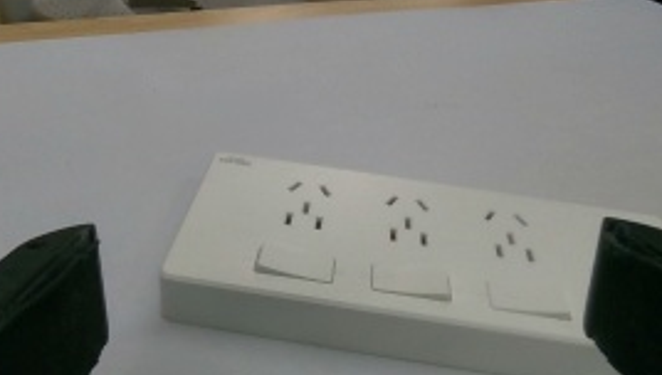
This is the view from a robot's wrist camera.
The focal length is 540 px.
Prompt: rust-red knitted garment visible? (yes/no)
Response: no

Prompt: distance from the power strip near [408, 270] to the spot at [416, 60]? (in millimetres)
Response: It comes to 271 mm.

